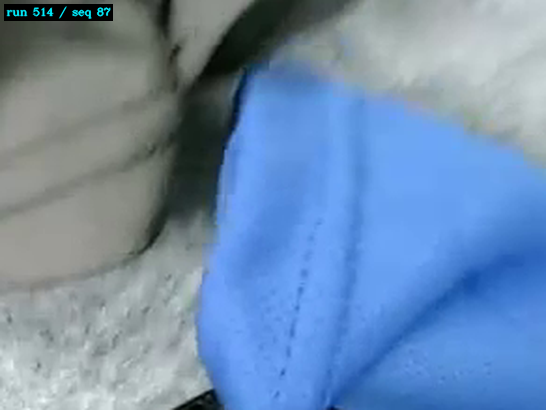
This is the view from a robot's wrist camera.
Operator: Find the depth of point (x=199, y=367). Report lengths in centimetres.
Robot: 17.5
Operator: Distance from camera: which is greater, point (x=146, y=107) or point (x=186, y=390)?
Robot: point (x=186, y=390)
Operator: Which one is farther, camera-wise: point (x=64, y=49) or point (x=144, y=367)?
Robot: point (x=144, y=367)
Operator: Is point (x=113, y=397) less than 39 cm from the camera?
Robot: Yes.
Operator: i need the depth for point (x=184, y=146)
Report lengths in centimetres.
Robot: 16.8
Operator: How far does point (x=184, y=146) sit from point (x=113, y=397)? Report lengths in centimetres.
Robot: 5.4
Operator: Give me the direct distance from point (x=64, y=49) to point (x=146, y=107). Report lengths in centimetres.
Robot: 1.7
